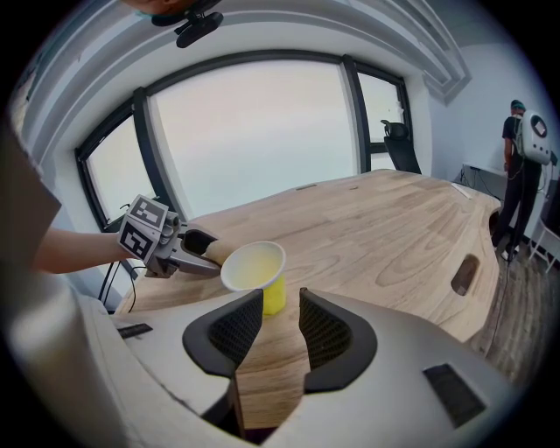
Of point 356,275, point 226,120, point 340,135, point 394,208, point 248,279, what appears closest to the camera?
point 248,279

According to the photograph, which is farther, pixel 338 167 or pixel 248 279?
pixel 338 167

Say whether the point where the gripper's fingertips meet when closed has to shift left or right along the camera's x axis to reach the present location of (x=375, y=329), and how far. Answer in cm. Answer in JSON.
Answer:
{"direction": "right", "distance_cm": 4.9}

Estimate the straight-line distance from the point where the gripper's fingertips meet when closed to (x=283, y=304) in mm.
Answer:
73

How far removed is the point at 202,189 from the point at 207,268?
0.851 meters

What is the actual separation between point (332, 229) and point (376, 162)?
4.235ft

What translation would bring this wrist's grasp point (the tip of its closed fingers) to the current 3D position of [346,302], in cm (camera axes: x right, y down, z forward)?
(4.7, -0.4, -3.7)

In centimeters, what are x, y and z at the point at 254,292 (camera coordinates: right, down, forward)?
(-2.1, 5.5, 9.6)

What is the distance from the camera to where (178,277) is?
0.247 m

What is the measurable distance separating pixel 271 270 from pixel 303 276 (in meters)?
0.073

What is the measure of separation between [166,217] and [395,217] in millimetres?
495

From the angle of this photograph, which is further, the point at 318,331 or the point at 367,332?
the point at 318,331

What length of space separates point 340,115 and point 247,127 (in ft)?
2.557

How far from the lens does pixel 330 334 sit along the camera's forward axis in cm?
5.8

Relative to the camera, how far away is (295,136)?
0.872m

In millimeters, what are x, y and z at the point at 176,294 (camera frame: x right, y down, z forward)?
(-207, 142, 203)

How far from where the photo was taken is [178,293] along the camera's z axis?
205 mm

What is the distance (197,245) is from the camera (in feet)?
0.855

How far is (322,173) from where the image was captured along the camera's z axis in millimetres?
1044

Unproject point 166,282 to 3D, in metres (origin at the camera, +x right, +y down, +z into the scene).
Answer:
(-0.267, 0.139, 0.237)

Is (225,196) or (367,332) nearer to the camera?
(367,332)

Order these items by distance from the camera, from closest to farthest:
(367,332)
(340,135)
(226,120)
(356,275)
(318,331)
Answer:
(367,332) < (318,331) < (356,275) < (226,120) < (340,135)

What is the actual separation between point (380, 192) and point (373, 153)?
947mm

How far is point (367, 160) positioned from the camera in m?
0.980

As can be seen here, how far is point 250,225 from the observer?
40.8cm

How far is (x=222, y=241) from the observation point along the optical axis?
232 mm

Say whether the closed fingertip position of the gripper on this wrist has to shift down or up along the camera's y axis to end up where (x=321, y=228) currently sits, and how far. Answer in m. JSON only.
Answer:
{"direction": "up", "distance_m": 0.040}
